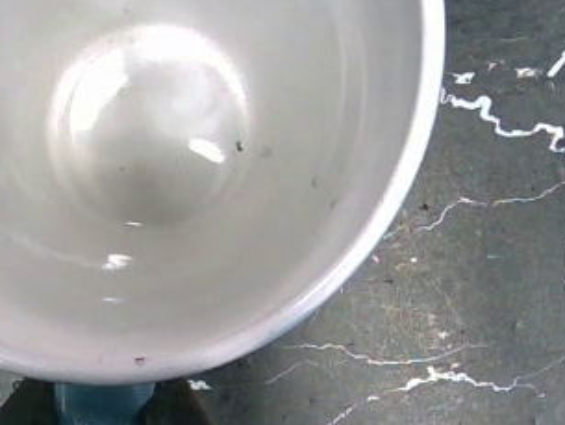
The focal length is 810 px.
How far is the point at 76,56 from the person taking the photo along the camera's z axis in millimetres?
135

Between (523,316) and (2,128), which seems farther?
(523,316)

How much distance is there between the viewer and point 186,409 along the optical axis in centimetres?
11.5

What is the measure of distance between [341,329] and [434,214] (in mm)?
37

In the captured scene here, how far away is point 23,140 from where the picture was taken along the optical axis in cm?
13.1

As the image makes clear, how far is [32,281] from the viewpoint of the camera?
0.118 m

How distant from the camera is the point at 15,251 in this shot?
121 millimetres

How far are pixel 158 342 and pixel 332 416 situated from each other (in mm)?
115

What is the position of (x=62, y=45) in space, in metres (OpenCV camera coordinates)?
(-0.037, -0.028, 0.132)

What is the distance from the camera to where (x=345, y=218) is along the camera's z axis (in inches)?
4.22

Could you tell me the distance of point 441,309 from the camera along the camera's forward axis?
0.687 ft

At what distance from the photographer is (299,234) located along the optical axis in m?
0.116

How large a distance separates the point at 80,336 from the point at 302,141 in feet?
0.152

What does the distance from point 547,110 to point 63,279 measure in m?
0.134

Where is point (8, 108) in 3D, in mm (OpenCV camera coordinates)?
(-45, -17, 128)

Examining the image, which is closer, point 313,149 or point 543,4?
point 313,149

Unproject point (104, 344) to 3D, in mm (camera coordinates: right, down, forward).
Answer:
(-24, 18, 105)

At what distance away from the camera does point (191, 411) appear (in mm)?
114

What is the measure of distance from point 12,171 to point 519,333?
136 millimetres
